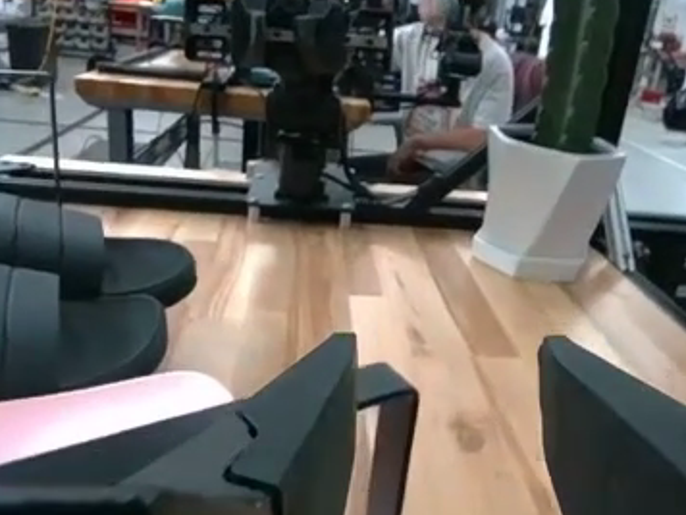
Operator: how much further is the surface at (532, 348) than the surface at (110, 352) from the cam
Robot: Approximately 0.175 metres.
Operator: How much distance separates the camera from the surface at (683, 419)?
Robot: Approximately 0.070 metres.
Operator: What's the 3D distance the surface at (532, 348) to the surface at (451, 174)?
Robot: Approximately 0.308 metres.
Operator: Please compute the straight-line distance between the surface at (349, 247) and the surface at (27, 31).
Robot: Approximately 5.537 metres.
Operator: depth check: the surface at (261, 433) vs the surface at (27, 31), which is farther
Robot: The surface at (27, 31).
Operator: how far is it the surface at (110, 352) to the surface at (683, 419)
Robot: Approximately 0.309 metres.
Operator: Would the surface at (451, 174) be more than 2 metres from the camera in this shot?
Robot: No.
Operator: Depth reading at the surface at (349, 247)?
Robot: Approximately 0.692 metres.
